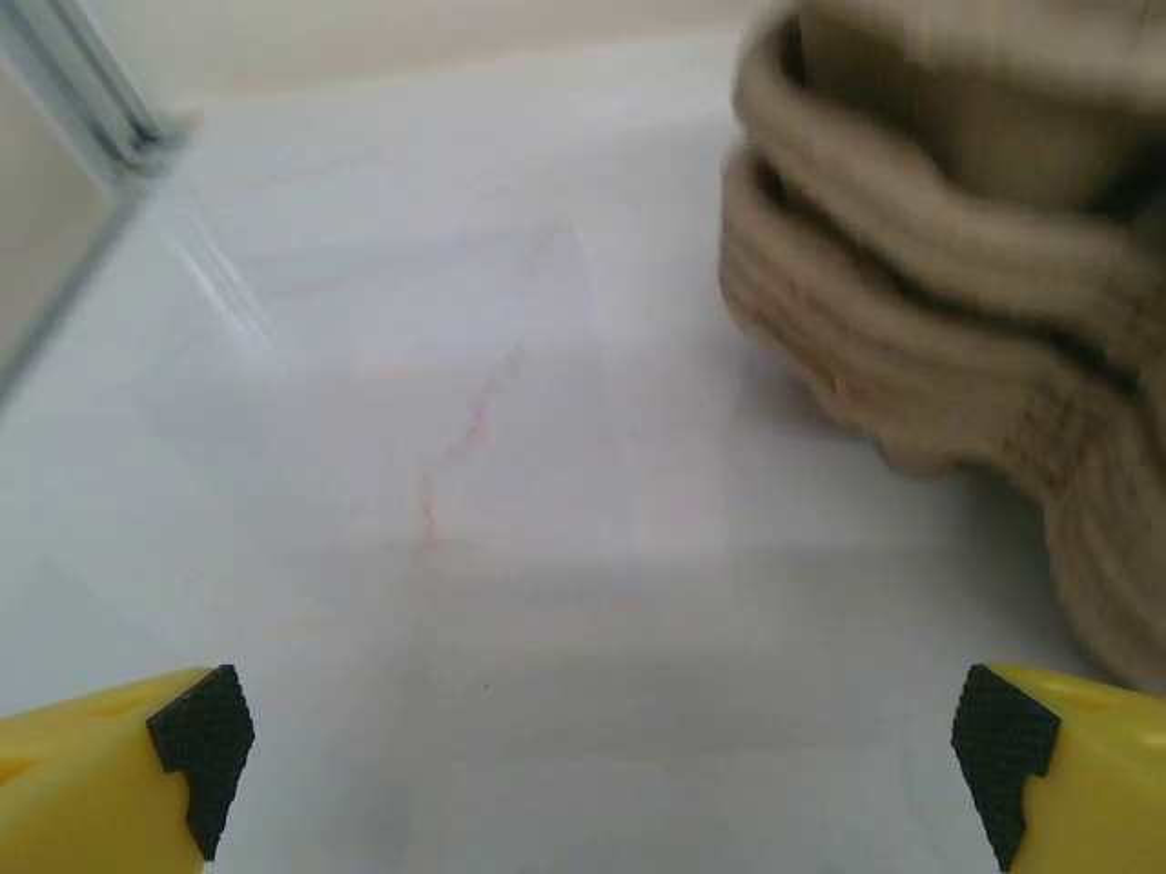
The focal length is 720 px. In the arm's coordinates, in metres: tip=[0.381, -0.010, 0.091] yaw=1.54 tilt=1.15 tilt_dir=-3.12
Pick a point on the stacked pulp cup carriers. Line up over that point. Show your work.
Stacked pulp cup carriers: pixel (948, 310)
Spot straight below the gripper: (641, 832)
Offset right in the picture ≈ 0.066 m
Offset up in the picture ≈ 0.069 m
Picture right, in the arm's axes = (cos(yaw), sin(yaw)) = (cos(1.54), sin(1.54)) = (0.031, 1.000)
Picture up, in the arm's axes = (-sin(yaw), cos(yaw)) = (-1.000, 0.031)
Move = offset right × picture right + offset up × picture up = 0.066 × (0.031, 1.000) + 0.069 × (-1.000, 0.031) = (-0.067, 0.068) m
Target = tip + move = (0.381, -0.010) + (-0.067, 0.068) = (0.314, 0.058) m
Distance to move = √((-0.067)² + 0.068²) = 0.095 m
Lined up already (within 0.02 m)? 0.095 ≥ 0.02, so no
